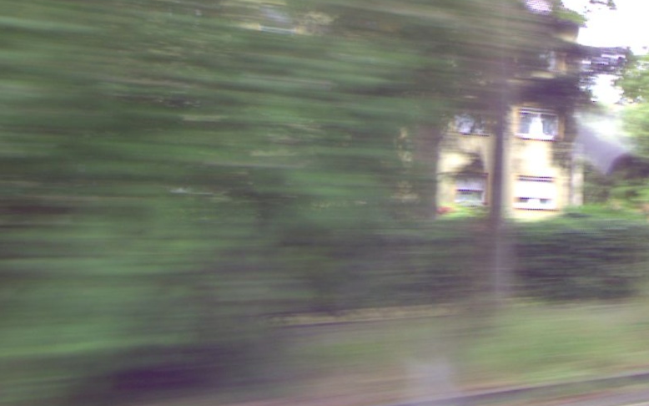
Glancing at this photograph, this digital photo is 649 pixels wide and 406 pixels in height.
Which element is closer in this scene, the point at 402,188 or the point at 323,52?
the point at 323,52

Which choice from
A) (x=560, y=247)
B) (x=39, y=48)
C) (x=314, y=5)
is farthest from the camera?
(x=560, y=247)

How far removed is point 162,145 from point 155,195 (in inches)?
10.1

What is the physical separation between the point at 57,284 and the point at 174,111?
1.09 metres

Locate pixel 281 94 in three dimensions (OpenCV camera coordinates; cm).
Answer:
(-24, -61, 492)

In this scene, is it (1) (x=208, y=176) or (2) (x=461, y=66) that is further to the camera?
(2) (x=461, y=66)

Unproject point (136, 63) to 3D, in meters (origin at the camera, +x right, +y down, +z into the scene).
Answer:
(-0.92, -0.67, 4.31)

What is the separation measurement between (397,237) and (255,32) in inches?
76.4

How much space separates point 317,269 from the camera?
5.69 m

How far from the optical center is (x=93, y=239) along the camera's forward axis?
4.31 metres

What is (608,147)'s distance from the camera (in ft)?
58.1

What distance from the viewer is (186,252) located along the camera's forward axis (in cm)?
476

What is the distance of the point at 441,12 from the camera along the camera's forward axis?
5.46 meters

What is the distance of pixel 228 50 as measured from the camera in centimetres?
474

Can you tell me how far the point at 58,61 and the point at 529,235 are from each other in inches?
386

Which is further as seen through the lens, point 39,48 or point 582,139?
point 582,139

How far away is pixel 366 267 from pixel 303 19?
5.31 feet

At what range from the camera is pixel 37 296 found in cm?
465

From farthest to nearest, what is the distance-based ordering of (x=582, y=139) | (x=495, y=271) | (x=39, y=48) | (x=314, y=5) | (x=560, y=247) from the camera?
(x=582, y=139), (x=560, y=247), (x=495, y=271), (x=314, y=5), (x=39, y=48)

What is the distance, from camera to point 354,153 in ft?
16.7

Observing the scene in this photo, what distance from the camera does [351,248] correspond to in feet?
18.6

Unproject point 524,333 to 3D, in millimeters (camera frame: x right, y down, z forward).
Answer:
(1639, 1033, 6585)

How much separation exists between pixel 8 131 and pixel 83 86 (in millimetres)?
409
